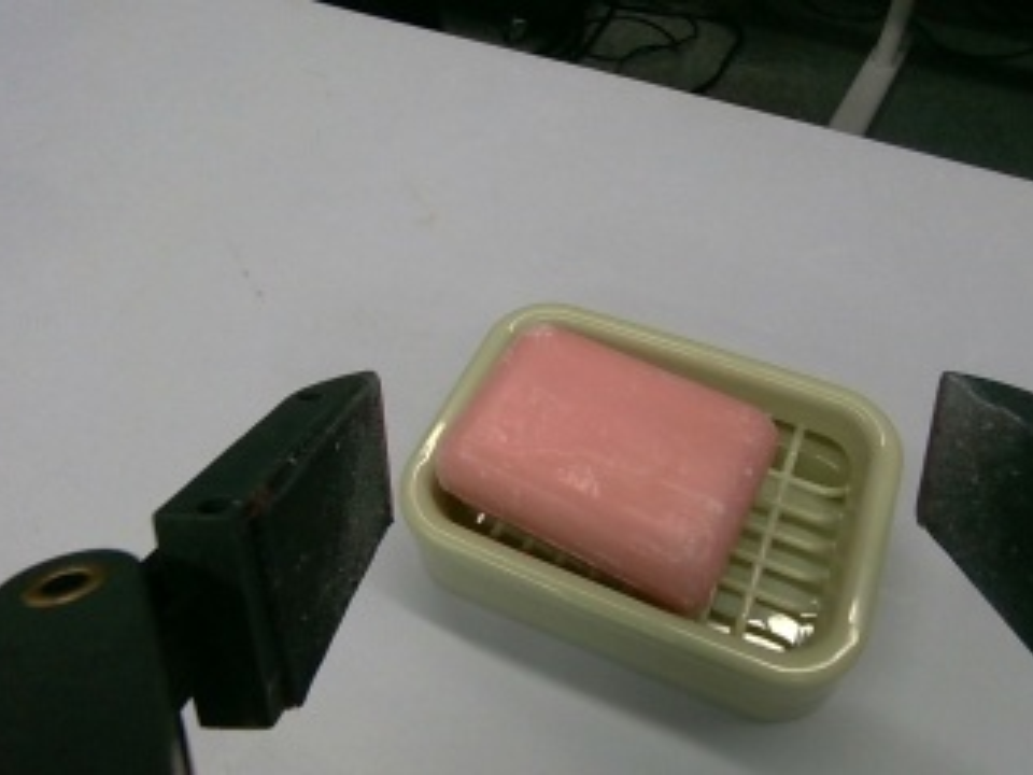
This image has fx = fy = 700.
Prompt: the pale green soap dish @ (760, 653) broader than 6.9 cm
[a] No [b] Yes
Response: [b]

Prompt: Measure the width of the pink soap bar @ (598, 450) from the image.
[a] 2.4 cm [b] 11.2 cm [c] 24.1 cm [d] 5.2 cm
Response: [d]

Prompt: From the camera, how far is the pink soap bar @ (598, 450)?
[a] 73.5 cm [b] 35.7 cm [c] 17.3 cm
Response: [c]

